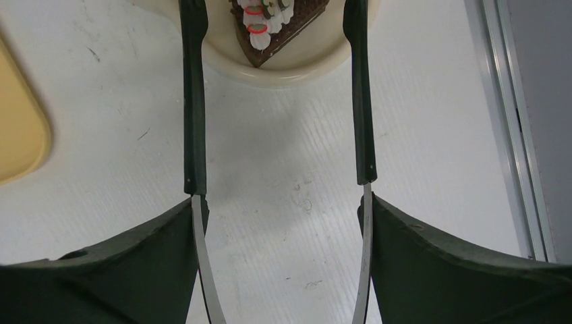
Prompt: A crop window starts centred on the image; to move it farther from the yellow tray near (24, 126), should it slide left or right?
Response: right

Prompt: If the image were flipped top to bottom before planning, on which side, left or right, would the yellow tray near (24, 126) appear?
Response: left

